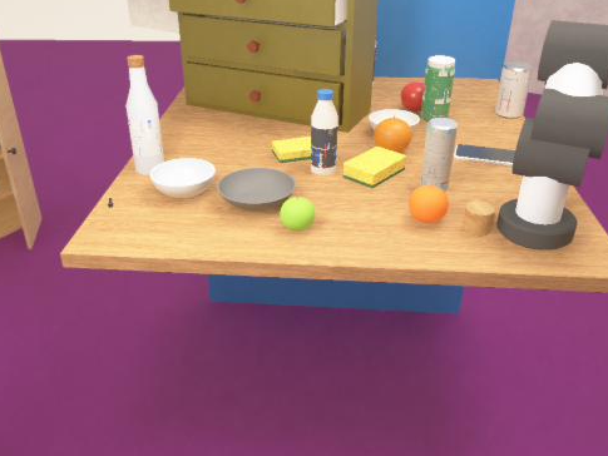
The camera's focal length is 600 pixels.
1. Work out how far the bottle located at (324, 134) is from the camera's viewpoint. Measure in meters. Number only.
1.16
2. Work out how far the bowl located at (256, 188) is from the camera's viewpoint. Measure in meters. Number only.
1.14
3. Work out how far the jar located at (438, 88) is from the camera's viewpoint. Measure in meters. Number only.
1.41
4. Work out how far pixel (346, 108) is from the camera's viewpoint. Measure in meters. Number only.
1.37
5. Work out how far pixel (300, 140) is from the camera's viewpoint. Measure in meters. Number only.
1.30
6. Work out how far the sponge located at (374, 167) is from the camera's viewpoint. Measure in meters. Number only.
1.17
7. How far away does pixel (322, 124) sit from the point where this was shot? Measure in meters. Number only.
1.15
